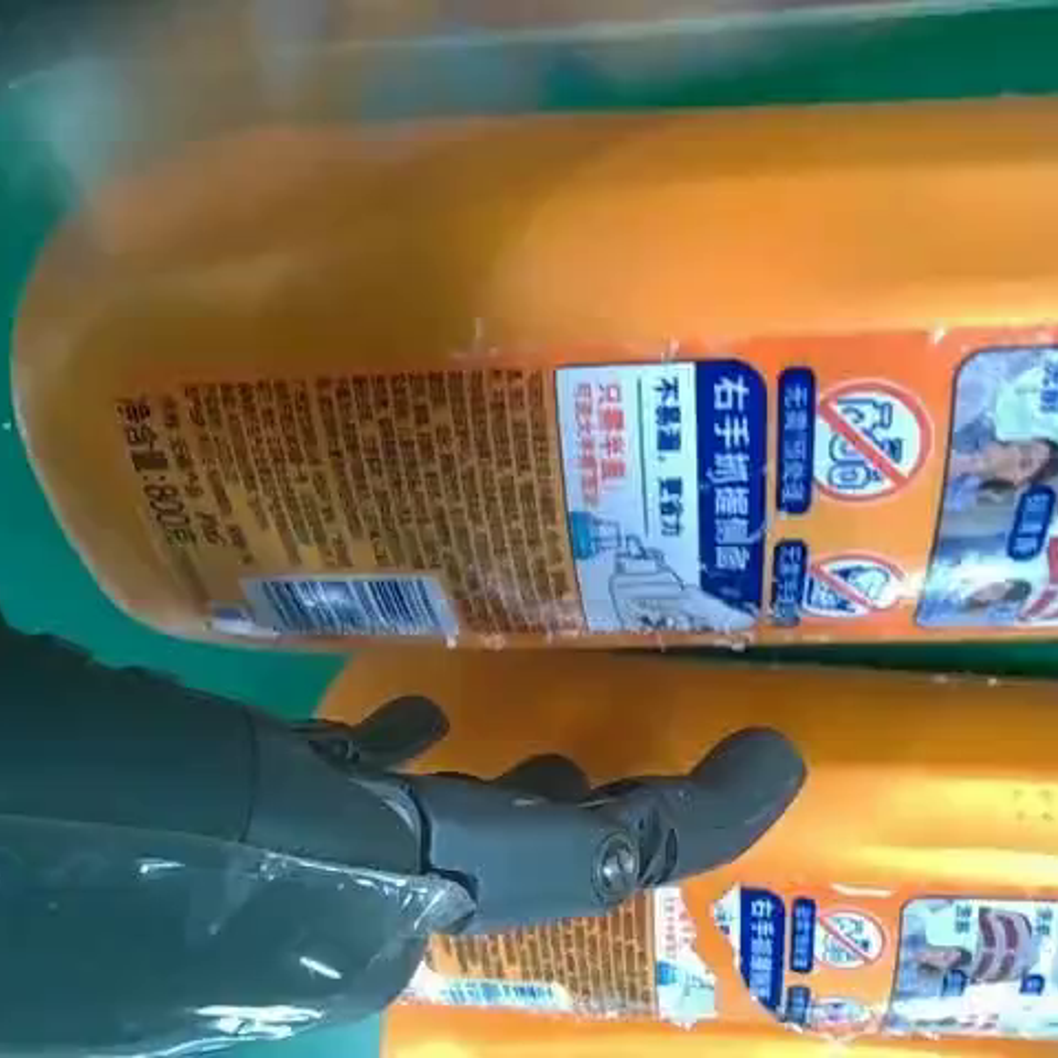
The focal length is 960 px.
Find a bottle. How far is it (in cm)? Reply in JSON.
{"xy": [935, 369], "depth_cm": 10.9}
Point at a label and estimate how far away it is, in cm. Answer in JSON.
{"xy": [902, 483], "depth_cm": 11.8}
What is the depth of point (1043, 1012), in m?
0.186
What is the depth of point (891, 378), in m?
0.110
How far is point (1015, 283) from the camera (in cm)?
10.5
